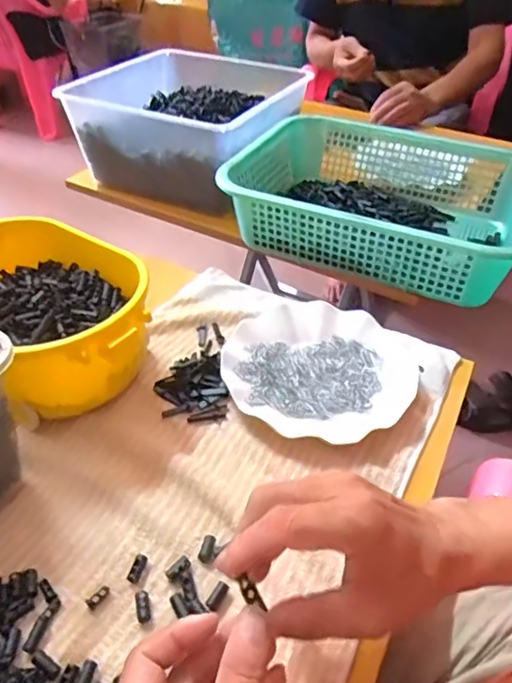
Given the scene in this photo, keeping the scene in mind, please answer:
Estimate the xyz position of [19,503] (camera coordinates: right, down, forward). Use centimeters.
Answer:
(-18.5, 12.7, 42.4)

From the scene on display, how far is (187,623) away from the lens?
289mm

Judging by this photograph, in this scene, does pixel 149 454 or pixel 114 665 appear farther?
pixel 149 454

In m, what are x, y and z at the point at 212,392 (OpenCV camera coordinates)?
(-0.041, 0.049, 0.514)

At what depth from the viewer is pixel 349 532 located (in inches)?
10.74

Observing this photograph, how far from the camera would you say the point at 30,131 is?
2.494 m

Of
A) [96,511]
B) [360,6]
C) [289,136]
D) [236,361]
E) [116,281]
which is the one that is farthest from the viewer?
[360,6]

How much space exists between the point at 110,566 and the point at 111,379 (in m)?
0.152

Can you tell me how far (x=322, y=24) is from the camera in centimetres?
137.7

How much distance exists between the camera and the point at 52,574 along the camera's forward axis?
38.4 cm

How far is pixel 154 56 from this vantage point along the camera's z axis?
94.2cm

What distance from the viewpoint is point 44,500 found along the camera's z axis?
0.424m

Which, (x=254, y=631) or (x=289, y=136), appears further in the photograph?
(x=289, y=136)

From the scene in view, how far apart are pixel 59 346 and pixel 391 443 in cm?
28.7

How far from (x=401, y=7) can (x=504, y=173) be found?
2.483 feet

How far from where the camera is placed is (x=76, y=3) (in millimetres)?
2102

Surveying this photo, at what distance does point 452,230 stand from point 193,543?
576 millimetres

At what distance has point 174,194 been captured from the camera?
84.7 centimetres

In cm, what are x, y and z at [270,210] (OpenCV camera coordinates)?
(1.8, -15.8, 65.4)

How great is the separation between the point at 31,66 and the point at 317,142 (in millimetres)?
1844

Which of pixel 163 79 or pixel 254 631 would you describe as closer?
pixel 254 631

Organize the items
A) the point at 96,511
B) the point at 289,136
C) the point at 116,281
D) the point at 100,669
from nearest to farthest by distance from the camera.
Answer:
the point at 100,669, the point at 96,511, the point at 116,281, the point at 289,136

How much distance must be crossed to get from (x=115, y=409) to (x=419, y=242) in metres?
0.365
